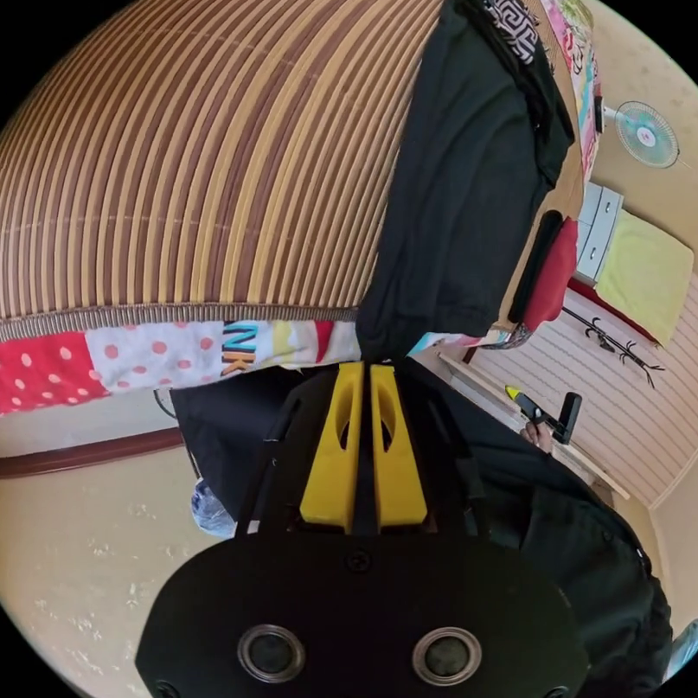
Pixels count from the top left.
camera depth of pixel (201,253)	0.112 m
depth reading for pixel (364,253)	0.185 m
nearer of pixel (534,183) and pixel (529,350)	Pixel (534,183)
pixel (550,347) z-depth	1.879 m
pixel (482,572) z distance from camera	0.035 m
d(pixel (201,253), pixel (550,347))	2.692 m
range to pixel (527,351)	2.074 m
Distance (pixel (482,572), pixel (364,253))	0.196 m
